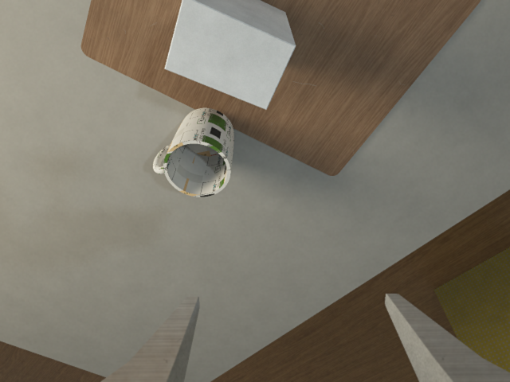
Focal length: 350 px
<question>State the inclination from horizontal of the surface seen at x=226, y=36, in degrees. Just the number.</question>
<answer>0</answer>
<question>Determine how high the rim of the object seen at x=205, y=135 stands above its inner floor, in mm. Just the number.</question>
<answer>96</answer>
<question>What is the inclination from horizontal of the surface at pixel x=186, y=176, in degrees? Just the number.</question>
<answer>90</answer>
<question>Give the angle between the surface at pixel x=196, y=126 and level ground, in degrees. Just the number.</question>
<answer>89</answer>
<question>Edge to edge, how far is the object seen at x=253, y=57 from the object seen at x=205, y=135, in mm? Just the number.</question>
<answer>89</answer>
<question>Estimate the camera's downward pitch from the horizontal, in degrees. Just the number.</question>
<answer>54</answer>
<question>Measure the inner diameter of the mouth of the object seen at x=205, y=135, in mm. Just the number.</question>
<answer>76</answer>
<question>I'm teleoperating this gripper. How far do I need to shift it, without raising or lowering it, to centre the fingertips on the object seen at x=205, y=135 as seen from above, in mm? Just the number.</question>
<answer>156</answer>
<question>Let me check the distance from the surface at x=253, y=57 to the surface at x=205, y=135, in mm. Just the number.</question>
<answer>150</answer>
